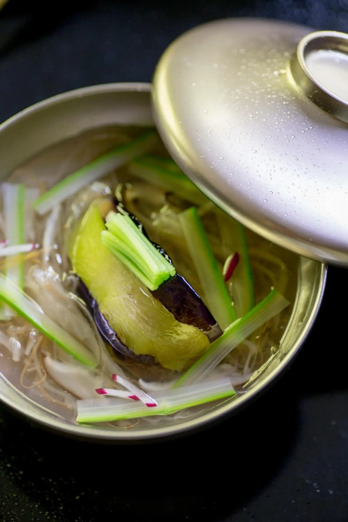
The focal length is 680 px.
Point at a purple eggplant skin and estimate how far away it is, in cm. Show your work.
Pixel: (179, 293)
Endpoints: (115, 198), (212, 342)
Size in the image = √((212 − 115)² + (342 − 198)²) = 174 px
Actual size ≈ 5.7 cm
Distance = focal length × actual size / size in the image = 680 × 5.7 / 174 = 22.3 cm
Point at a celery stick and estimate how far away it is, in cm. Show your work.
Pixel: (207, 269)
Endpoints: (186, 211), (228, 325)
Size in the image = √((228 − 186)² + (325 − 211)²) = 121 px
Actual size ≈ 4.4 cm
Distance = focal length × actual size / size in the image = 680 × 4.4 / 121 = 24.7 cm
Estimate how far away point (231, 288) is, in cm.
25.1
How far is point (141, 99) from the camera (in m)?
0.271
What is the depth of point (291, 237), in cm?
21.2
